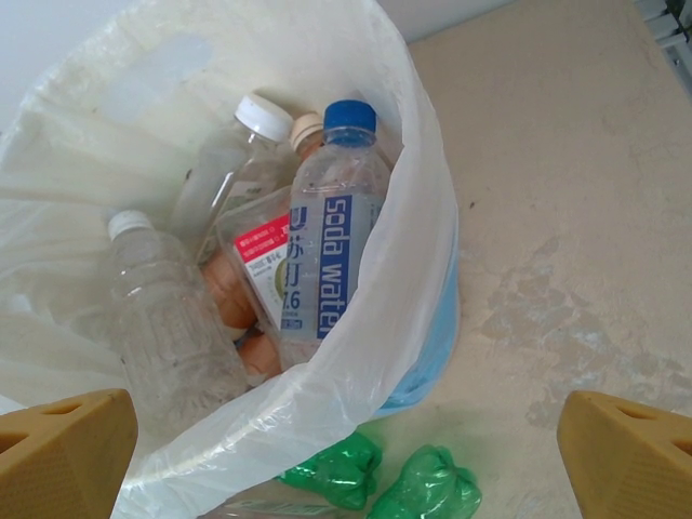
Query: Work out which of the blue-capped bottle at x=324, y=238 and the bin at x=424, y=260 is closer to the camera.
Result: the bin
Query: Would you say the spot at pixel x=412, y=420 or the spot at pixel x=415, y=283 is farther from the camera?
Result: the spot at pixel x=412, y=420
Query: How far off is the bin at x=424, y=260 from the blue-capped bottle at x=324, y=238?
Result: about 0.080 m
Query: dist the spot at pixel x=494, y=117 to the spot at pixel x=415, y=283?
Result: about 0.390 m
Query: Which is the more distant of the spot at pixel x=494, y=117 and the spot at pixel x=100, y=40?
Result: the spot at pixel x=494, y=117
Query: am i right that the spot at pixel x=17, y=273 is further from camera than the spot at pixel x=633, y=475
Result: yep
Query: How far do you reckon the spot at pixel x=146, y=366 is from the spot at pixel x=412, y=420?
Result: about 0.262 m
